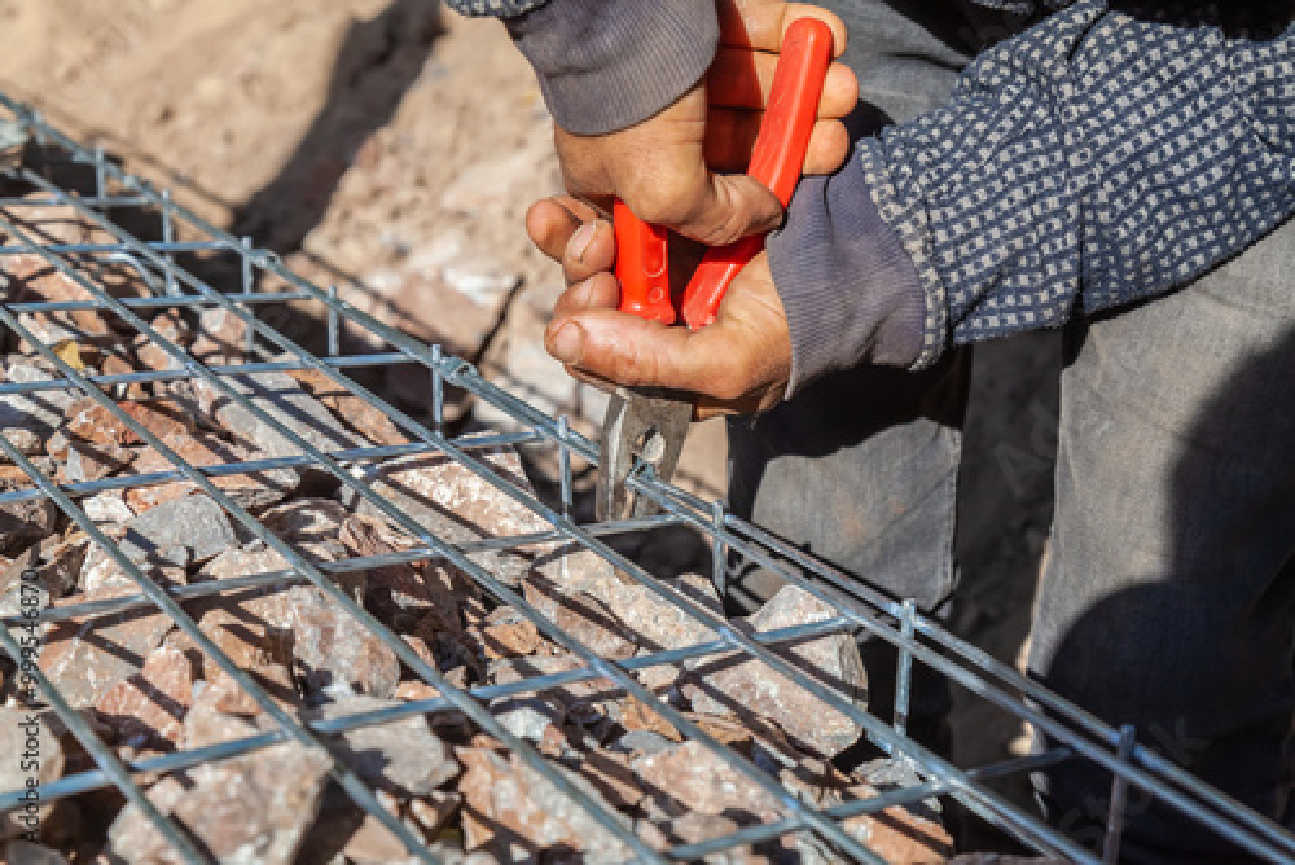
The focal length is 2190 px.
<question>Roughly how long would you say the pair of pliers at (x=710, y=283) is (inches)? Round it. Spell it out.</question>
<answer>seven inches</answer>
<question>From where this photo was taken, how far away is the pair of pliers at (x=710, y=283) (inches)? Round it. Spell it out.</question>
<answer>thirty-one inches</answer>
